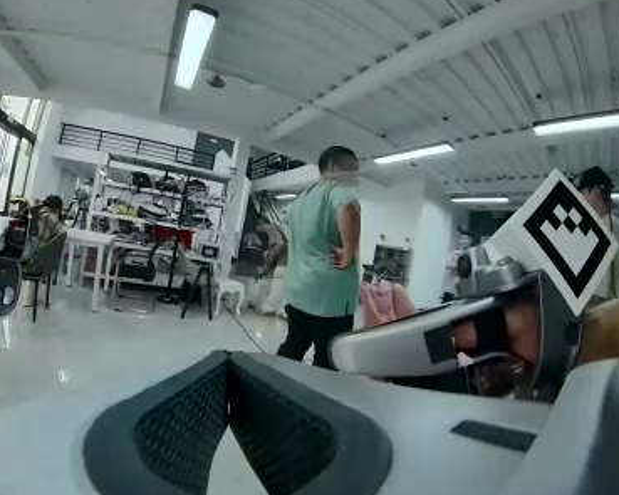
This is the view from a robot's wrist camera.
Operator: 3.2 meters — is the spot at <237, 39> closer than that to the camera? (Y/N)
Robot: Y
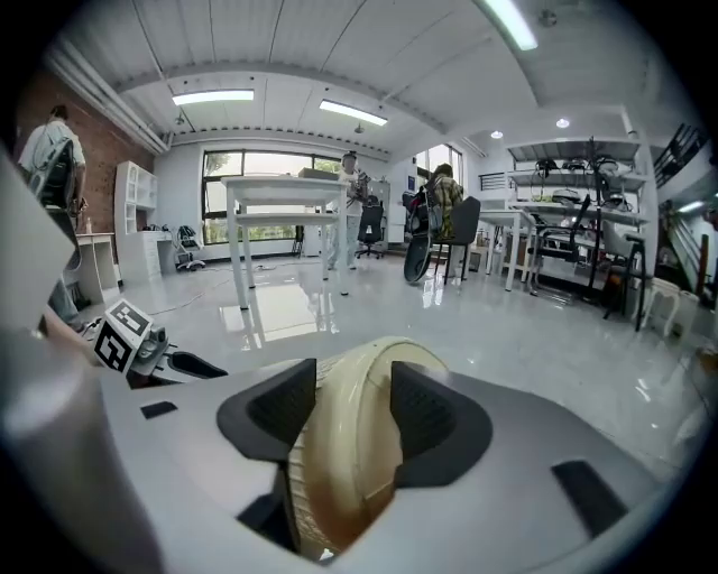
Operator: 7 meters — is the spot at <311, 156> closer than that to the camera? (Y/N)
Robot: Y
